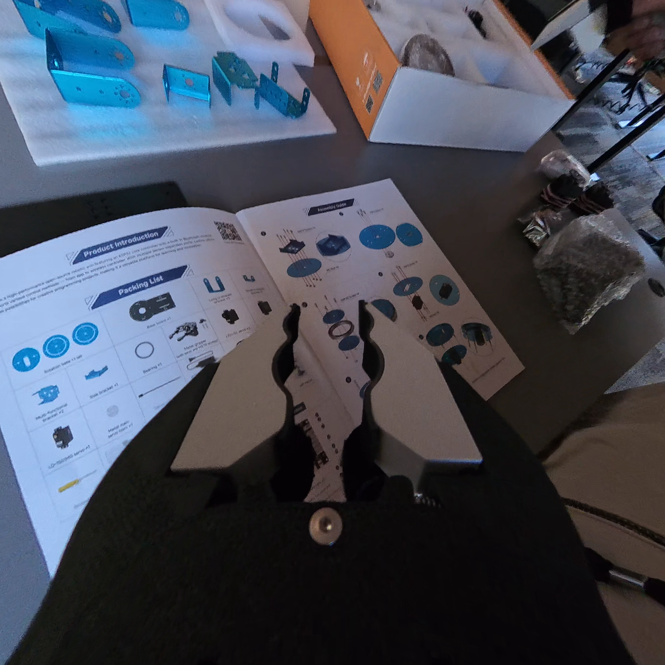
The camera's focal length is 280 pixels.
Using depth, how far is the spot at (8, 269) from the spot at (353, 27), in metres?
Roughly 0.455 m.
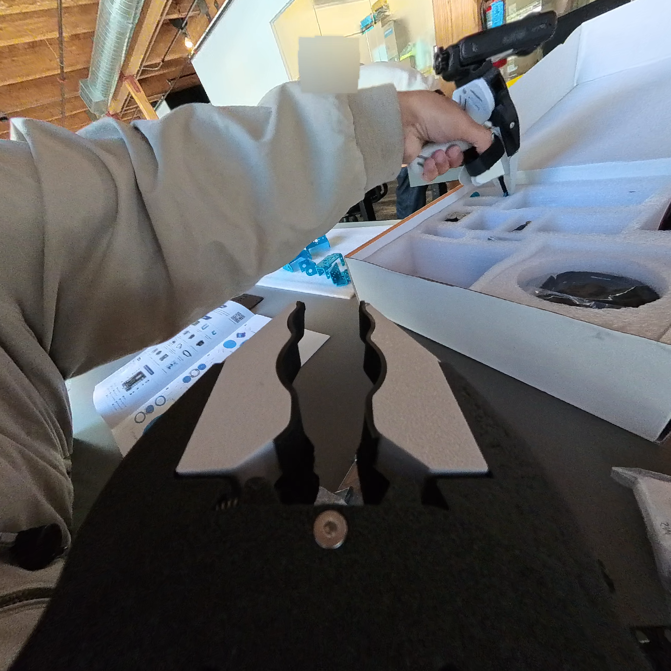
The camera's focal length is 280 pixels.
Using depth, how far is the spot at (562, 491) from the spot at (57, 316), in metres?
Roughly 0.429 m.
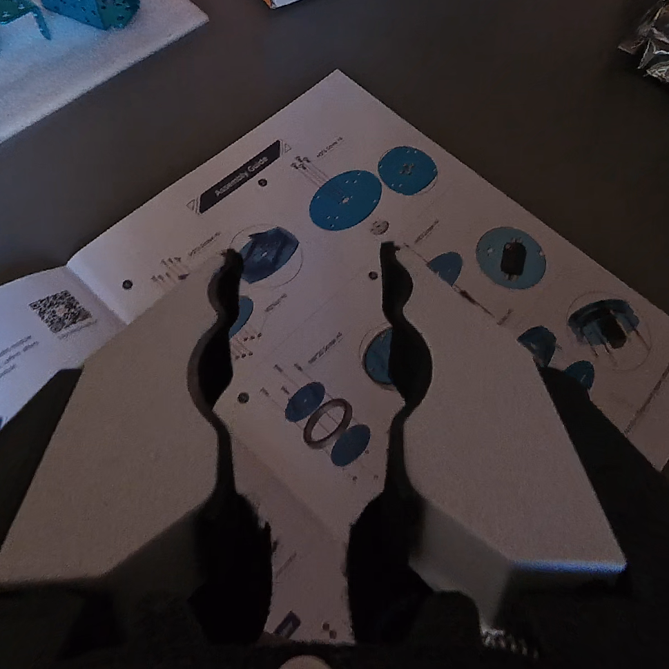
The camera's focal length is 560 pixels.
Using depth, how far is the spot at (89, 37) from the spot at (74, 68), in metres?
Roughly 0.027 m.
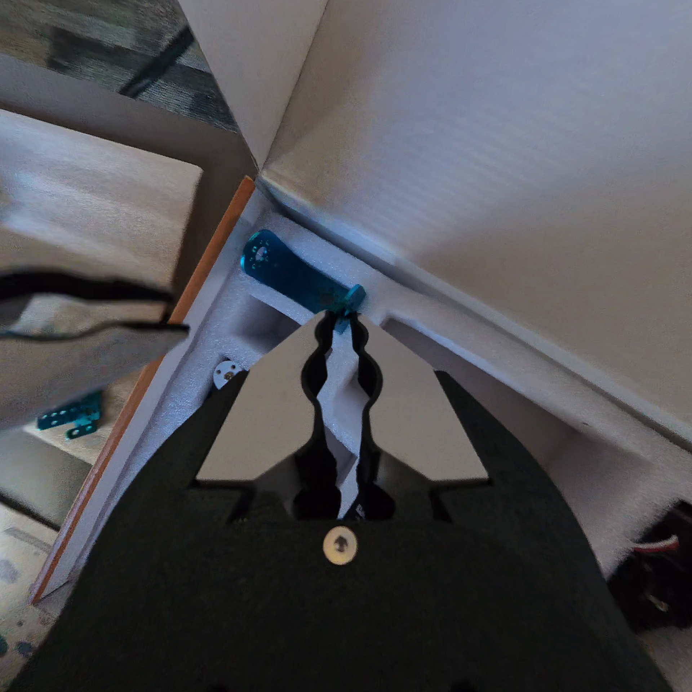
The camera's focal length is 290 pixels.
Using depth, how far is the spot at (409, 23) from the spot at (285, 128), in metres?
Roughly 0.063 m.
